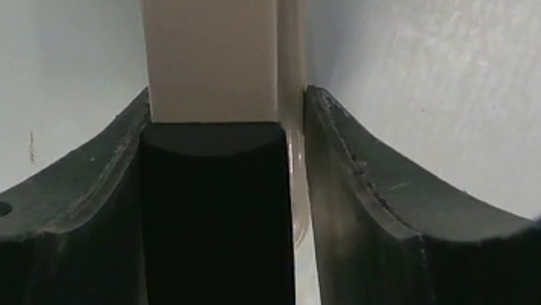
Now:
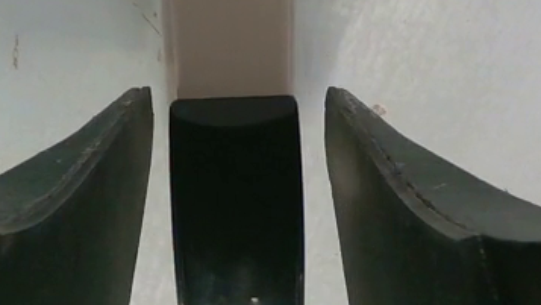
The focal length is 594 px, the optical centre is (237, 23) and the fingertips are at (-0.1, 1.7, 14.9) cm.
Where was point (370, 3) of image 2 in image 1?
[382, 93]
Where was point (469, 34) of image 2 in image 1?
[497, 120]
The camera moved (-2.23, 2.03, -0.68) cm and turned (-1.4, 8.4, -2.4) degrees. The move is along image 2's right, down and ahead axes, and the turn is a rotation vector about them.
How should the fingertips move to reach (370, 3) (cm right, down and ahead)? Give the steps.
Match in image 1: (382, 93)
Lens distortion: small
Corrected for the turn = (382, 93) rotated by (1.4, -8.4, 2.4) degrees = (289, 81)
Shift in x = 289 − 370 = -81 px
Pixels from centre = 289 − 237 = 52 px
Depth = (focal length × move right − pixels from centre × move ahead) / shift = (594 × (-2.23) − 52 × (-0.68)) / (-81) = (-1324.62 − (-35.36)) / (-81) = -1289.26 / (-81) = 15.9 cm
Right of the camera = (x − centre x) × depth / focal length = (370 − 237) × 15.9 / 594 = 3.6 cm
Down from the camera = (y − centre y) × depth / focal length = (3 − 23) × 15.9 / 594 = -0.5 cm
Offset = (right, down, depth) − fingertips = (3.6, -0.5, 15.9) − (-0.1, 1.7, 14.9) = (3.7, -2.2, 1.0) cm
Would the fingertips close on that exact spot? no
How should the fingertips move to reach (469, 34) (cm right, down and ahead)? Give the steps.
Match in image 1: (497, 120)
Lens distortion: small
Corrected for the turn = (497, 120) rotated by (1.4, -8.4, 2.4) degrees = (394, 109)
Shift in x = 394 − 469 = -75 px
Pixels from centre = 394 − 237 = 157 px
Depth = (focal length × move right − pixels from centre × move ahead) / shift = (594 × (-2.23) − 157 × (-0.68)) / (-75) = (-1324.62 − (-106.76)) / (-75) = -1217.86 / (-75) = 16.2 cm
Right of the camera = (x − centre x) × depth / focal length = (469 − 237) × 16.2 / 594 = 6.3 cm
Down from the camera = (y − centre y) × depth / focal length = (34 − 23) × 16.2 / 594 = 0.3 cm
Offset = (right, down, depth) − fingertips = (6.3, 0.3, 16.2) − (-0.1, 1.7, 14.9) = (6.4, -1.4, 1.3) cm
Would the fingertips close on that exact spot? no
